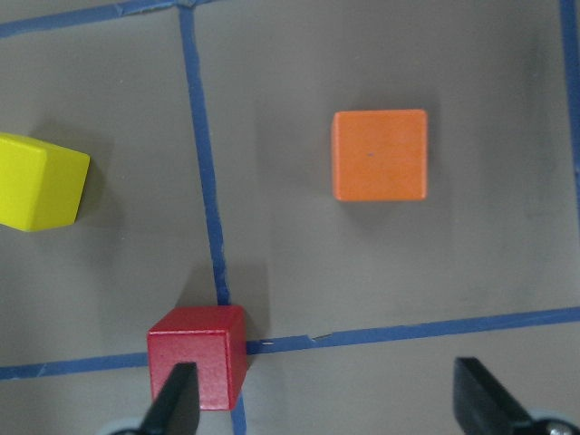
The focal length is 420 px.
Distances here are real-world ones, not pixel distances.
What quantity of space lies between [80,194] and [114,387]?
138mm

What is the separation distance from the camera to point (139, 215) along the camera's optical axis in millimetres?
287

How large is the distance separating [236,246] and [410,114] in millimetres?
140

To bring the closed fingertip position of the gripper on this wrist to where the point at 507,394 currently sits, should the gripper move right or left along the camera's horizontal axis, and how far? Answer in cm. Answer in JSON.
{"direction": "right", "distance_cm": 4.9}

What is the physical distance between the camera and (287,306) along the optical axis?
28.7cm

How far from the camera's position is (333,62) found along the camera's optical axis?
0.272 m

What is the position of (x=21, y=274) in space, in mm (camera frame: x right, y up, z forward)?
(-191, -40, 296)

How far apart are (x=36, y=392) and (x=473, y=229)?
327 mm

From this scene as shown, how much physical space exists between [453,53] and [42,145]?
26.2 cm

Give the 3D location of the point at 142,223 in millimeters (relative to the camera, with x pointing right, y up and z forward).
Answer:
(-102, -4, 288)

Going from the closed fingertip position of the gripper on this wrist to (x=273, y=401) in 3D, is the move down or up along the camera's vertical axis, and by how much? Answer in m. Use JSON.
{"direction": "down", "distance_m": 0.070}

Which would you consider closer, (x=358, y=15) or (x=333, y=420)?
(x=358, y=15)

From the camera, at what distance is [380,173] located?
0.229 m

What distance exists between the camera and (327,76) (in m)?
0.273

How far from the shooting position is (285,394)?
0.292 meters

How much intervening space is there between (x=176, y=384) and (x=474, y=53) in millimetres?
258

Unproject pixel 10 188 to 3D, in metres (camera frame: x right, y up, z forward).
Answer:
(-0.161, 0.017, 0.240)

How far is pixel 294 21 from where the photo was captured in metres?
0.272

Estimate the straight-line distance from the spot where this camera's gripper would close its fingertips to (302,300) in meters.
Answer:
0.126

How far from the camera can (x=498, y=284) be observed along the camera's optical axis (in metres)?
0.278

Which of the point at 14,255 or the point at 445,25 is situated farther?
the point at 14,255

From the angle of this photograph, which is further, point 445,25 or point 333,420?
point 333,420

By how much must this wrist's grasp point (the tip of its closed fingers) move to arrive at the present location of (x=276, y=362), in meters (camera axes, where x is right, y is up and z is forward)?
(-0.022, -0.043, 0.131)

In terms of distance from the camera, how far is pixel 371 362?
287 millimetres

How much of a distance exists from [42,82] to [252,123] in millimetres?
145
